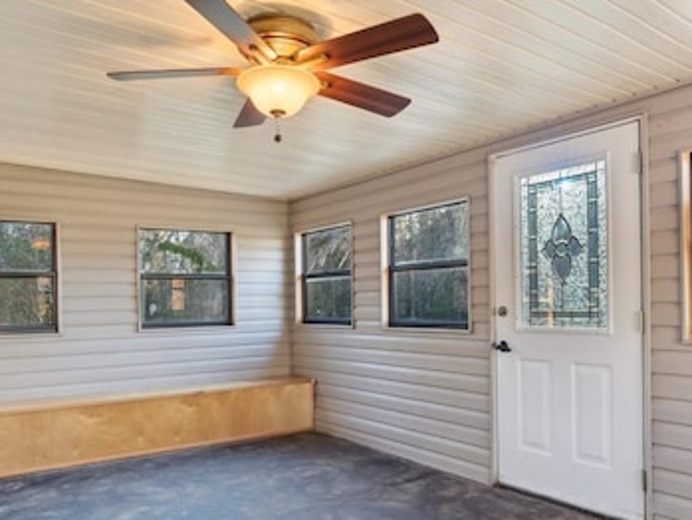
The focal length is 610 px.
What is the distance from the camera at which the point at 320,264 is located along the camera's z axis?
5989 millimetres

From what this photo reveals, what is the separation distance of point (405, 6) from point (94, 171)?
345cm

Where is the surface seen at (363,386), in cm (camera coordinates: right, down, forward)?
(15, 112, 530)

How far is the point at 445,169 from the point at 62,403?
11.3 ft

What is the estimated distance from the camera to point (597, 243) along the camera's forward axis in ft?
12.1

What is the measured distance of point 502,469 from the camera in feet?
13.4

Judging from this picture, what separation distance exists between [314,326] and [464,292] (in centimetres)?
188

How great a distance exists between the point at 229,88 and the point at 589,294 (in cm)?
237

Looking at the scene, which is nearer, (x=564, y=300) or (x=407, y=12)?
(x=407, y=12)

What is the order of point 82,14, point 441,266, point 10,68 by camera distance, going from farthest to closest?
point 441,266 > point 10,68 > point 82,14

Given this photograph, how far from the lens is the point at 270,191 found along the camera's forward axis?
231 inches

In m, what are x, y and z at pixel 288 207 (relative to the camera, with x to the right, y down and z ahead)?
(-0.60, -0.52, 6.34)

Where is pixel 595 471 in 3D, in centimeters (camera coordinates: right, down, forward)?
(146, 125, 357)

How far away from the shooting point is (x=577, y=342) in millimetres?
3727

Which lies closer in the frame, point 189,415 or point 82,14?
point 82,14

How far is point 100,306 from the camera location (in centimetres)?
509

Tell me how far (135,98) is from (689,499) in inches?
142

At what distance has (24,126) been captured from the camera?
12.5 ft

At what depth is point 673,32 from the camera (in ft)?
9.08

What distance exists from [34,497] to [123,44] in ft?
9.49

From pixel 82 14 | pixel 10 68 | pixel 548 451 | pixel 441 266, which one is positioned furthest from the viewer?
pixel 441 266

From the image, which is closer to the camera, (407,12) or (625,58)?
(407,12)

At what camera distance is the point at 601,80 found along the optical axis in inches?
130
